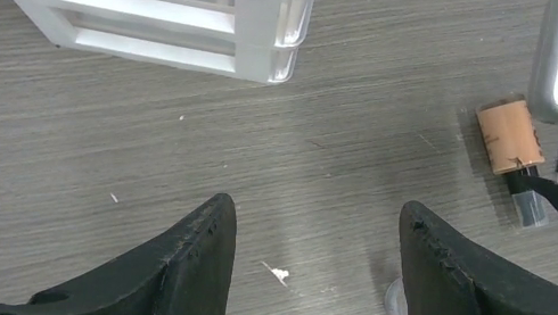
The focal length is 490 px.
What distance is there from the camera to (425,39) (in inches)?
14.79

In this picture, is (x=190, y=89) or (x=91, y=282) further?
(x=190, y=89)

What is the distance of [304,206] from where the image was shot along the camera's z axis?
346 millimetres

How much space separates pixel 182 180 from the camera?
343 millimetres

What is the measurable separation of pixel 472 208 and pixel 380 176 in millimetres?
73

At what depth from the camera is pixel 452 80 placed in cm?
37.1

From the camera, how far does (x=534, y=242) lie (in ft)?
1.160

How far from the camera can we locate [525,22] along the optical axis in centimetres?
38.5

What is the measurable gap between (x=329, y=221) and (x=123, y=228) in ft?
0.454

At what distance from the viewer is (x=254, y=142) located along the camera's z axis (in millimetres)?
351

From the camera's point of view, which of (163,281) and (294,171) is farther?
(294,171)

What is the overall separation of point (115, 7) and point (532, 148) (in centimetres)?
28.2

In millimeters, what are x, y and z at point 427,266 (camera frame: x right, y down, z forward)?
(32, 24, 104)

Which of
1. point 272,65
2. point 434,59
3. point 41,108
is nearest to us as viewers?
point 272,65

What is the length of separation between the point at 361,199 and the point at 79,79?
0.214 meters

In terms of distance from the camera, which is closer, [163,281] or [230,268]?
[163,281]

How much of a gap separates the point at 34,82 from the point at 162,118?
0.289ft

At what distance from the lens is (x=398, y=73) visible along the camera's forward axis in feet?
1.209

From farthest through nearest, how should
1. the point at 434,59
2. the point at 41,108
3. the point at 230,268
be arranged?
the point at 434,59
the point at 41,108
the point at 230,268

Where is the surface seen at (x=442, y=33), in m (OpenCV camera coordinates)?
(0.129, -0.098, 0.378)

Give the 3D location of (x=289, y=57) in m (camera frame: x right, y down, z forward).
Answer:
(0.008, -0.067, 0.330)

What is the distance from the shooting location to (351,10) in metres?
0.375
